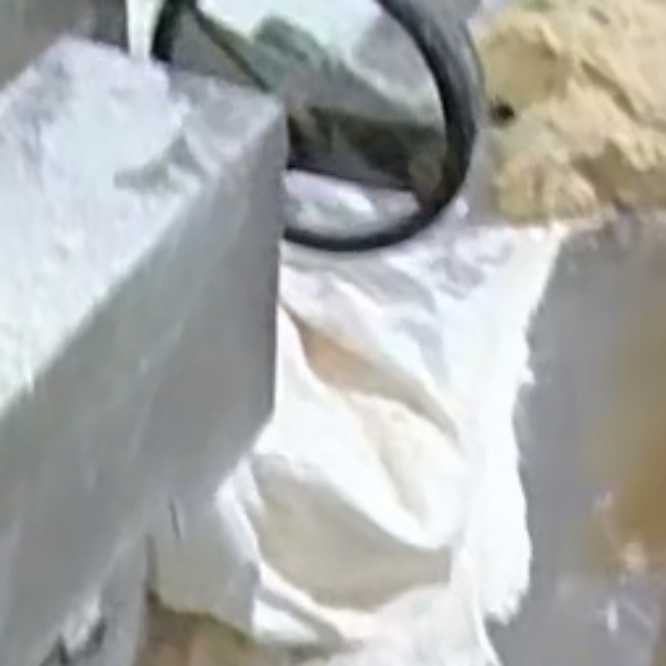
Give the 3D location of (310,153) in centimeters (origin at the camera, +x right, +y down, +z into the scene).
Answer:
(-0.7, -5.8, 52.2)

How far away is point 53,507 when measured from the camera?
1.364ft

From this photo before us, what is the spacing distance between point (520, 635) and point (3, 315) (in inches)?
19.65

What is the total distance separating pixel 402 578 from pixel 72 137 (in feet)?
1.31

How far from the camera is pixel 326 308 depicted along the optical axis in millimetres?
923

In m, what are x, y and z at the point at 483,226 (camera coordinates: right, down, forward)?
(0.103, -0.072, 1.096)

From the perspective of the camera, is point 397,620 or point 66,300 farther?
point 397,620

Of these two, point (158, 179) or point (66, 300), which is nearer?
point (66, 300)

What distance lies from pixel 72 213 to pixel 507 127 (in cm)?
75.2

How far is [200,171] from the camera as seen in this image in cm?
45.0

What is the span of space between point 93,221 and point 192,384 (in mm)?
76

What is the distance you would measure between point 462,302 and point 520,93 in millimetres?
209

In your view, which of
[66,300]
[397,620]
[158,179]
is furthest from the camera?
[397,620]

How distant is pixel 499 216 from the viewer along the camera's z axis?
1105 mm

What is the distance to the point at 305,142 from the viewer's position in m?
0.52

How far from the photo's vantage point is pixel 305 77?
1.738ft

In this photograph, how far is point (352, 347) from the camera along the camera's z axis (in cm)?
91.7

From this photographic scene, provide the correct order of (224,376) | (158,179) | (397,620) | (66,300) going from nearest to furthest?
(66,300)
(158,179)
(224,376)
(397,620)

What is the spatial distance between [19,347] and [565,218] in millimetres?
748

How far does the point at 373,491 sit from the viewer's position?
832 millimetres

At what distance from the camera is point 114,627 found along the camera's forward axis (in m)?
0.73

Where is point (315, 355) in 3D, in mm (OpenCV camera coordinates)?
(-10, 13, 913)
